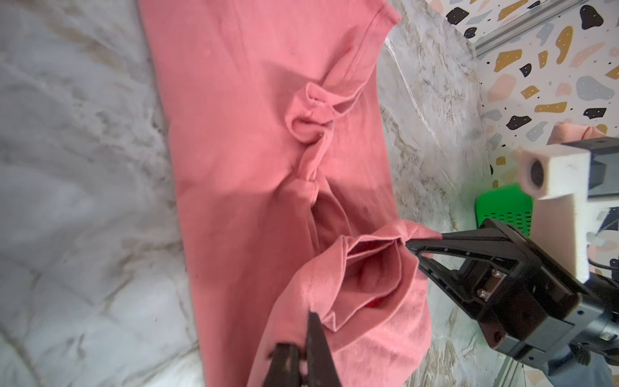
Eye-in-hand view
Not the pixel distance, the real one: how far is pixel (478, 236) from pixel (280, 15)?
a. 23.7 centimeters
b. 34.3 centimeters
a. 23.7 centimeters
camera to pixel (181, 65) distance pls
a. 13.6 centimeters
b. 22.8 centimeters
a. 13.6 centimeters
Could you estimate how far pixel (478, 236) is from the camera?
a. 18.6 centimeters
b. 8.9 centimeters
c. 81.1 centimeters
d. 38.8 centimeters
a. 18.6 centimeters
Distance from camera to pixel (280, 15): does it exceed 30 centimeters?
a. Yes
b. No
b. No
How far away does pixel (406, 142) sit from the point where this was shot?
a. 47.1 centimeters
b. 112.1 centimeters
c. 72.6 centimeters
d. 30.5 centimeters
d. 30.5 centimeters
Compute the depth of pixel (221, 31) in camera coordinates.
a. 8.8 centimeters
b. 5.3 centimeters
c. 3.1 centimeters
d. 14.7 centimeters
d. 14.7 centimeters
